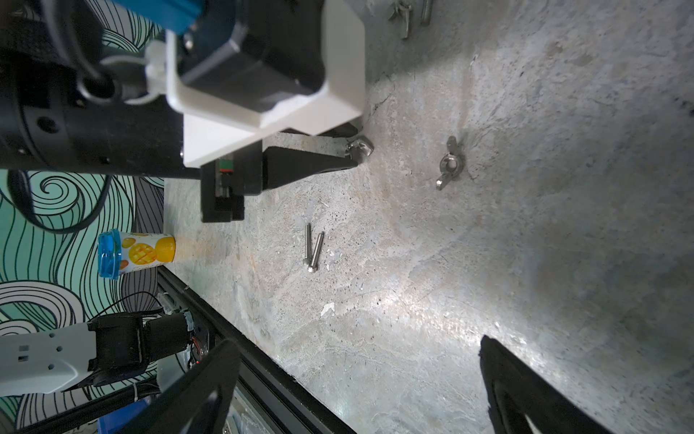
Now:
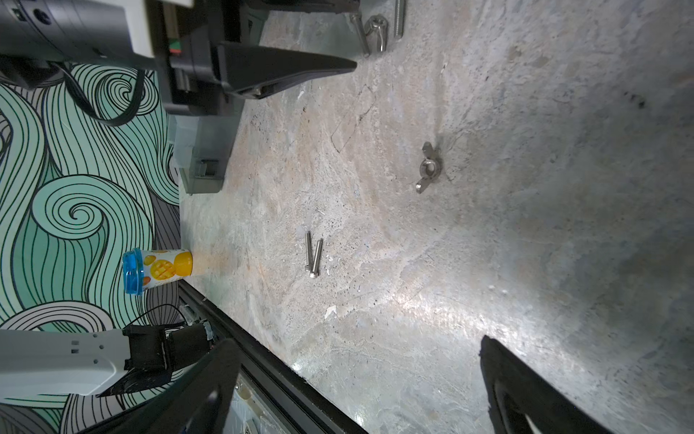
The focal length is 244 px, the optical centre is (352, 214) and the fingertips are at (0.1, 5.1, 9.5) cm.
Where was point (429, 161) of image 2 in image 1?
[451, 157]
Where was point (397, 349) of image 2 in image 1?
[399, 352]
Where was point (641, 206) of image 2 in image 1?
[684, 218]
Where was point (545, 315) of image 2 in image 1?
[569, 326]
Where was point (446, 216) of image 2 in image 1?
[465, 216]
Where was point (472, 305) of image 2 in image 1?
[487, 311]
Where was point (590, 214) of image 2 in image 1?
[626, 223]
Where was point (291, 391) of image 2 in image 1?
[278, 389]
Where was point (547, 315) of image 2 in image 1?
[571, 326]
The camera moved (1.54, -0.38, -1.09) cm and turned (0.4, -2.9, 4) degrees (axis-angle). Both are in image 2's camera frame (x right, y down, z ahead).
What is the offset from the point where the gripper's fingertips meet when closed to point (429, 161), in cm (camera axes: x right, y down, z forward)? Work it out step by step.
Match in image 1: (451, 157)
Lens distortion: small
Without the rotation = (451, 157) rotated by (-0.4, 2.9, -4) degrees = (461, 150)
Disparity in x = 461 - 429 = 32 px
Pixels from centre = 461 - 352 = 109 px
Depth = (focal length · move right - pixels from centre · move ahead) / disparity = (244 · 1.54 - 109 · (-1.09)) / 32 = (375.76 - (-118.81)) / 32 = 494.57 / 32 = 15.5 cm
Right of the camera ≈ 4.9 cm
Down from the camera ≈ -3.2 cm
Offset = (right, down, depth) - fingertips = (4.9, -3.2, 15.5) - (0.1, 5.1, 9.5) = (4.8, -8.3, 6.0) cm
Between the fingers? no
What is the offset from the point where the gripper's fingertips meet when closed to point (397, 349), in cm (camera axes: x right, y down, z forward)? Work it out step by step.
Match in image 1: (399, 352)
Lens distortion: small
Without the rotation = (399, 352) rotated by (-0.4, 2.9, -4) degrees = (422, 352)
Disparity in x = 422 - 397 = 25 px
Pixels from centre = 422 - 352 = 70 px
Depth = (focal length · move right - pixels from centre · move ahead) / disparity = (244 · 1.54 - 70 · (-1.09)) / 25 = (375.76 - (-76.3)) / 25 = 452.06 / 25 = 18.1 cm
Right of the camera ≈ 3.3 cm
Down from the camera ≈ 9.3 cm
Offset = (right, down, depth) - fingertips = (3.3, 9.3, 18.1) - (0.1, 5.1, 9.5) = (3.2, 4.2, 8.6) cm
Between the fingers? no
